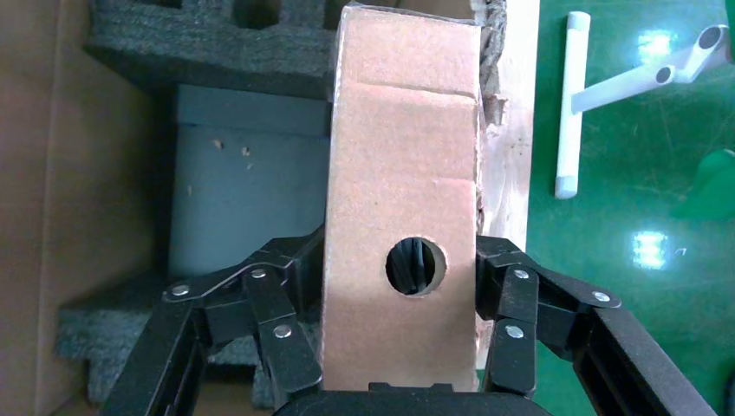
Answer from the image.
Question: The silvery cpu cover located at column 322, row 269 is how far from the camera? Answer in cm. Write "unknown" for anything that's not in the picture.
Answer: unknown

Question: Point to a cardboard box, then give the depth in cm. Write "unknown" for anything that's not in the picture.
Answer: column 404, row 199, 12.4cm

Question: How far is the spot at column 9, row 146 from me, looking through this camera? Answer in cm.
Answer: Approximately 25.1cm.

Question: camera to the spot at column 120, row 77 distance pls
Answer in cm.
Answer: Roughly 34.6cm from the viewpoint.

